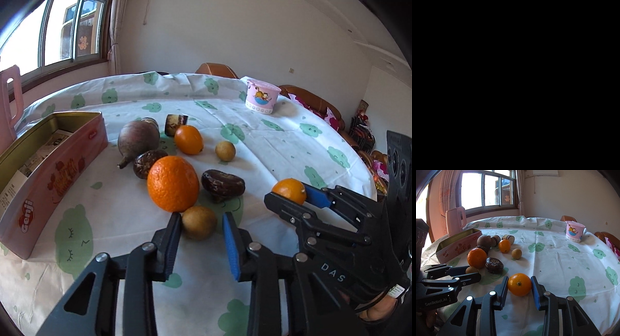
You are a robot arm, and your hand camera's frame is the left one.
The width across the small tan fruit at (226, 151) works out to 2.6cm.
The camera is separated from the small brown round fruit at (199, 225) by 10.6cm.
From the lens, the large orange at (173, 183) is about 11.1cm away.
Measured across, the small brown round fruit at (199, 225) comes to 2.5cm.
The depth of the small tan fruit at (226, 151) is 19.0cm.
